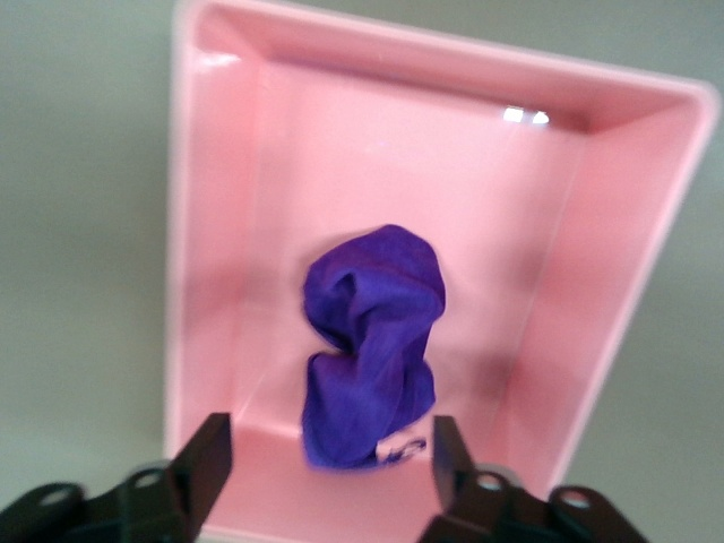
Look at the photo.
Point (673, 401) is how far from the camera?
0.355 metres.
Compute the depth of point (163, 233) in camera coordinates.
0.331 metres.
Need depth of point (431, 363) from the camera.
0.355 metres.
